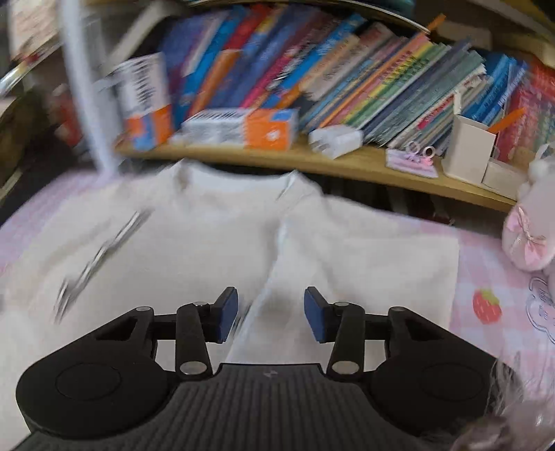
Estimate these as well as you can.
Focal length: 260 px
Q: Range to the white pen holder near (472, 149), in centimeters? No need to be exact. Leave out the unit.
A: 23
Q: Between the orange-and-white box near (243, 127) and the T-shirt near (194, 243), which is further from where the shot was taken?
A: orange-and-white box
Q: From the camera, how far is the wooden shelf near (347, 167), in centimeters? No need to be exact. Leave out the unit.
A: 29
Q: How far away from the viewer does the collar near (236, 180) sit, in centimeters? No need to be exact. Leave out the unit.
A: 32
